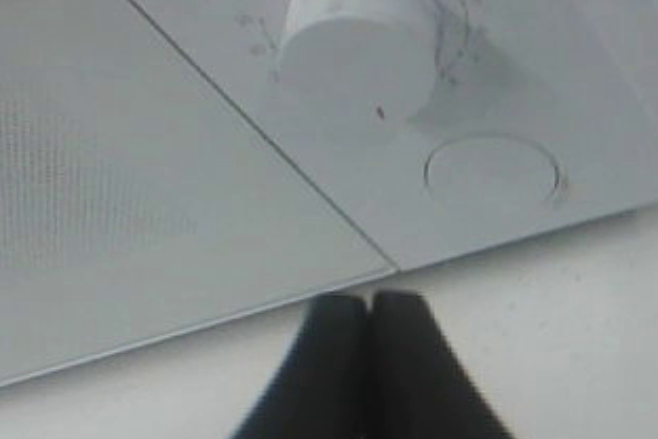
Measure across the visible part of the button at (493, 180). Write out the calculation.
Actual size ≈ 3.7 cm
Endpoints: (424, 180), (562, 180)
Apparent size = 562 - 424 = 138 px
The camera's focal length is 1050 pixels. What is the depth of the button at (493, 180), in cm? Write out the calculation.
Distance from the camera = focal length × actual size / apparent size = 1050 × 3.7 / 138 = 28.2 cm
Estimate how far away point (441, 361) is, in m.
0.100
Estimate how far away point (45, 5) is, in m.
0.251
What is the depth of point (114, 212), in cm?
30.8
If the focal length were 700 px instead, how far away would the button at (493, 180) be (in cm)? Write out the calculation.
Distance from the camera = focal length × actual size / apparent size = 700 × 3.7 / 138 = 18.8 cm
